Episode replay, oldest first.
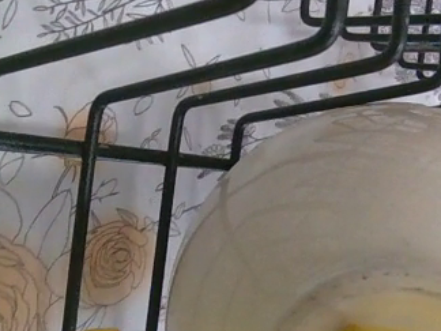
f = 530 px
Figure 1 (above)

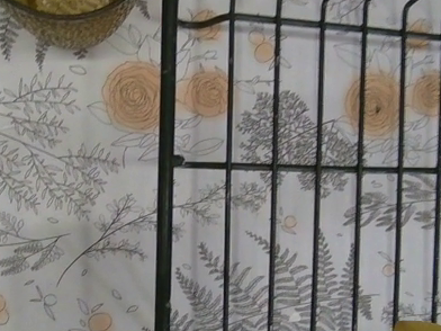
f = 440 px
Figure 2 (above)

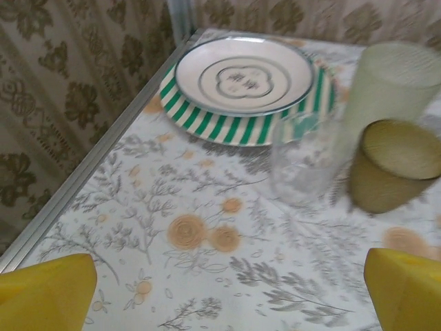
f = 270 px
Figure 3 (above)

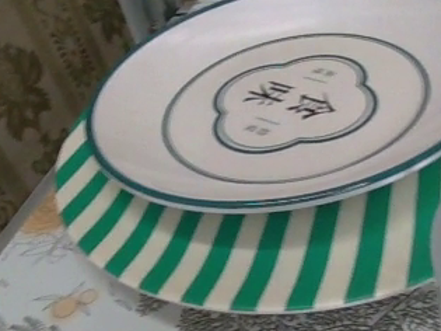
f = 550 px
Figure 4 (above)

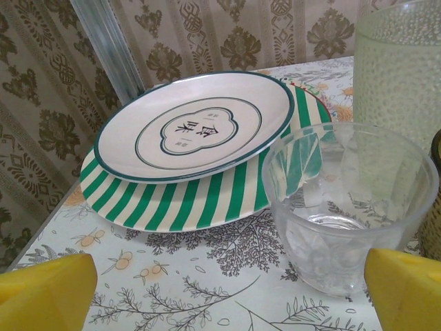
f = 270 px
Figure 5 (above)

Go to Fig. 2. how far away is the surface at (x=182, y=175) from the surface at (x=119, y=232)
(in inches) 1.9 inches
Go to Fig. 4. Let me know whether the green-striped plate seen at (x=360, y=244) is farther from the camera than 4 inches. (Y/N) Y
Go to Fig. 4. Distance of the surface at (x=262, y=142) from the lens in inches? 10.1 inches
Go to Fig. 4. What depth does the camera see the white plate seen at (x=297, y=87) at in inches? 11.2 inches
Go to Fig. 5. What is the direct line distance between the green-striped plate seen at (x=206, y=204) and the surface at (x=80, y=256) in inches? 4.8 inches
